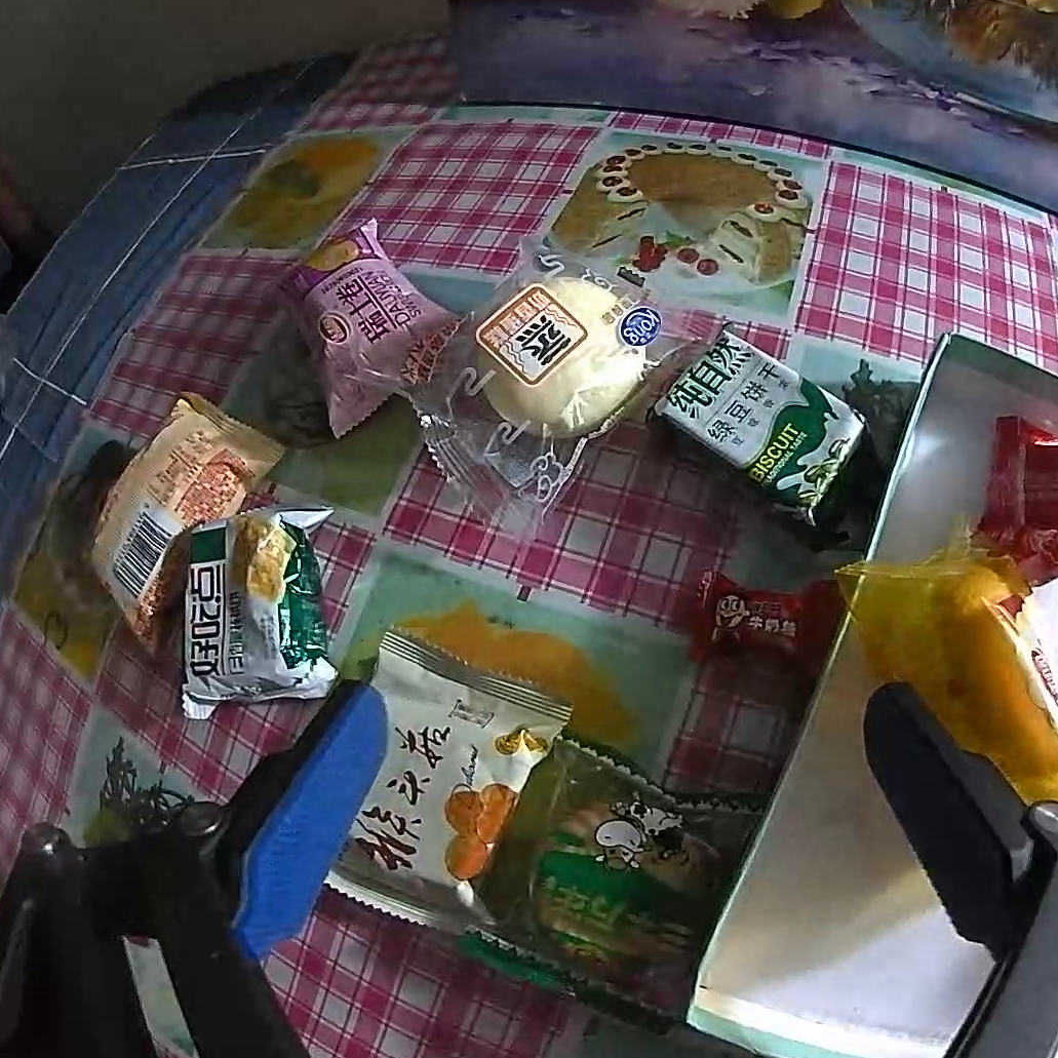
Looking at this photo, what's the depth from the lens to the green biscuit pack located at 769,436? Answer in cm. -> 19.2 cm
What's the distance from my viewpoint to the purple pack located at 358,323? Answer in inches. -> 8.7 in
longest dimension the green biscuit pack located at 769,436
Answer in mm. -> 63 mm
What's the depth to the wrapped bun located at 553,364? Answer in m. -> 0.196 m
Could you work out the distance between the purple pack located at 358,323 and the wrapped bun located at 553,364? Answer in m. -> 0.087 m
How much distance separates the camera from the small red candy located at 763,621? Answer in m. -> 0.179 m
